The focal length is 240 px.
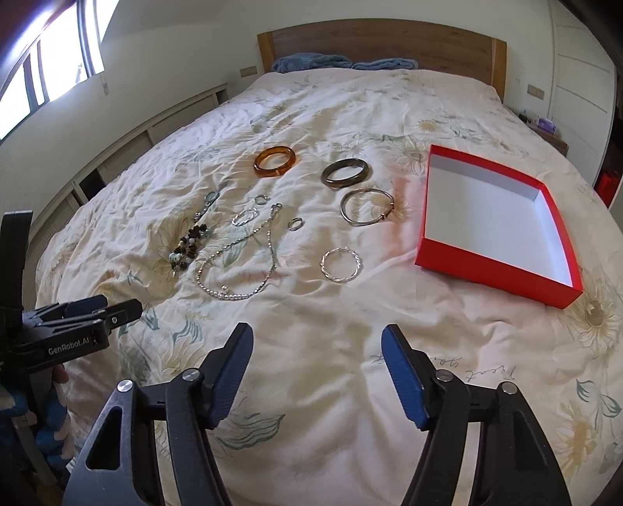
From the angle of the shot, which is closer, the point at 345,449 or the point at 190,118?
the point at 345,449

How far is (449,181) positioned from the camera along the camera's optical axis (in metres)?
0.294

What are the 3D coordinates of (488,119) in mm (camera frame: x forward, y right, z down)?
(560, 598, -511)

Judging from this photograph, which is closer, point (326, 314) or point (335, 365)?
point (335, 365)

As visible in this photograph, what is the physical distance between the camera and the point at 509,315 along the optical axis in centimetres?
16.9

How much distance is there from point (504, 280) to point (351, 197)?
8.33 inches

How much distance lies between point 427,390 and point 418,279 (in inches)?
6.32

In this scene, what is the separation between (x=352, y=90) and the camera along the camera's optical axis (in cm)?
78.0

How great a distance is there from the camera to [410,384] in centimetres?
7.4

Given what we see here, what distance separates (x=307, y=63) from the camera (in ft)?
3.473

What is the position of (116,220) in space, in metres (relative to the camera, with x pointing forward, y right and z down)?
(0.365, -0.418, -0.094)

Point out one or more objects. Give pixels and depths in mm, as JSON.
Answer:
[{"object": "watch", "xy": [209, 202], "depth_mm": 343}]

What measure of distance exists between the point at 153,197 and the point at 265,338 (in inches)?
14.95

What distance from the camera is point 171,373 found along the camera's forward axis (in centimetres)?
16.2

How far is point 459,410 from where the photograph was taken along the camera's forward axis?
53mm

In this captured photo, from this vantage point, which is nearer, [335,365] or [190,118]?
[335,365]

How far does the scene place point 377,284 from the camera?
0.710 ft

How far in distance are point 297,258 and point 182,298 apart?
137 millimetres
